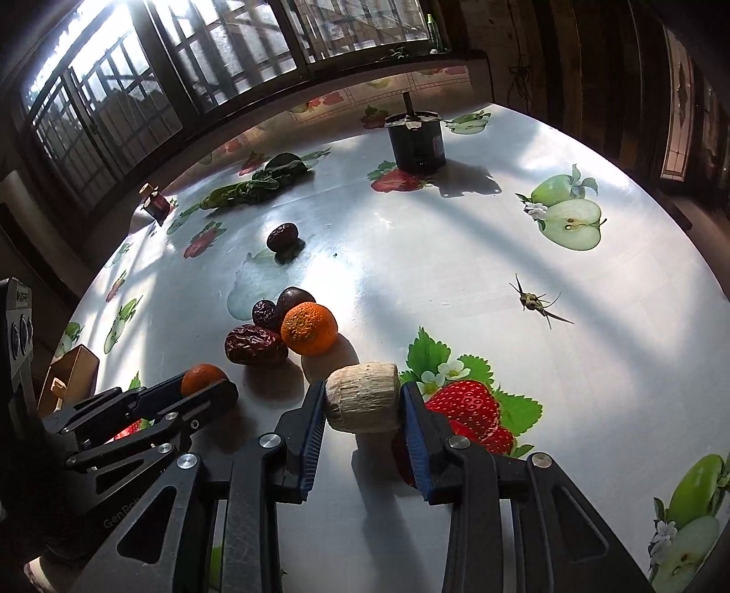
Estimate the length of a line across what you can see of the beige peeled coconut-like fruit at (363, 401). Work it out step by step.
Real size ≈ 2.9 cm
Edges: (363, 363), (363, 433)
Size in the image = 433 - 363 = 70 px
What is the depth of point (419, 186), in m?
0.248
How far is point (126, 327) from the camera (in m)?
0.266
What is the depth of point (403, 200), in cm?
23.8
